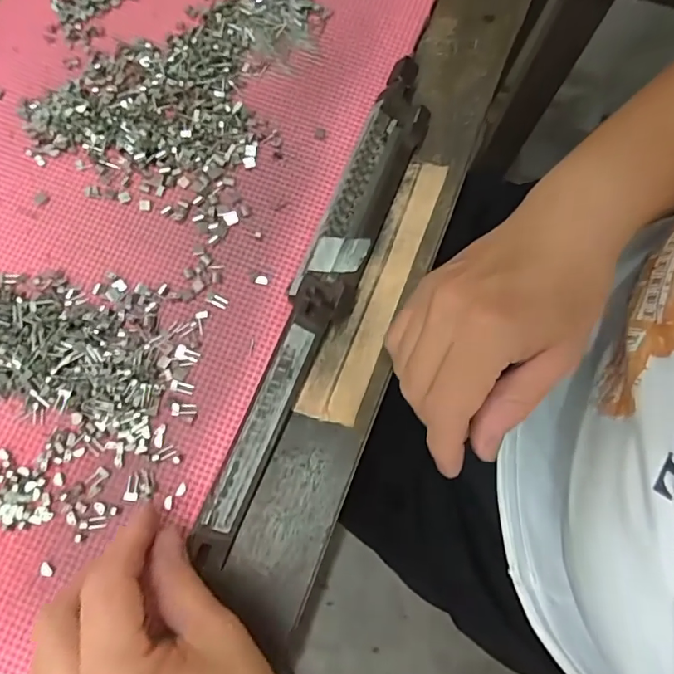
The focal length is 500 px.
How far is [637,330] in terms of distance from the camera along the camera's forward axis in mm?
245

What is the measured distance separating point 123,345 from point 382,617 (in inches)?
32.15

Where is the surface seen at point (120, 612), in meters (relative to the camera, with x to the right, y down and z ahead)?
(-0.079, 0.100, 0.181)

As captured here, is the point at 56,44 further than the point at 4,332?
Yes

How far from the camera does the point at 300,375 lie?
27.1cm

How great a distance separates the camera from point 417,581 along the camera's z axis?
43.3 cm

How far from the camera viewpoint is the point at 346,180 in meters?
0.29

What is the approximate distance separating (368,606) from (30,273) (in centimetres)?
83.1

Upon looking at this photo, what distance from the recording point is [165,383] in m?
0.27

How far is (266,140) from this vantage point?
30.9 centimetres

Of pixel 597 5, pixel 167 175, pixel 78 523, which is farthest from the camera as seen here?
pixel 597 5

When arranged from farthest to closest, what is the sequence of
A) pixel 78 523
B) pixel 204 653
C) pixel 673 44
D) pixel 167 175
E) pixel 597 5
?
pixel 673 44 → pixel 597 5 → pixel 167 175 → pixel 78 523 → pixel 204 653

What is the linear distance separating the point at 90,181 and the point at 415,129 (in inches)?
7.91

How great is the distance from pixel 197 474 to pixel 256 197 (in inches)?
6.39

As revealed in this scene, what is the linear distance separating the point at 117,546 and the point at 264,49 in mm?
303

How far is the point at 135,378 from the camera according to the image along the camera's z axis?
0.27 metres

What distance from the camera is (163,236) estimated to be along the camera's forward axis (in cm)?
29.3

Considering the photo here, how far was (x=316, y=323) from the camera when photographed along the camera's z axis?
0.883 ft

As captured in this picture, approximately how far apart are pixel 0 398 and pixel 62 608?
4.95 inches

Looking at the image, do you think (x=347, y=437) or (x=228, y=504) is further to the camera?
(x=347, y=437)

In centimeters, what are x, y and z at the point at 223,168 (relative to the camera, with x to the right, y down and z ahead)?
(-6.9, -10.2, 30.2)

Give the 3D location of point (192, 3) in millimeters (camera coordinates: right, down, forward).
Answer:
(-97, -224, 334)
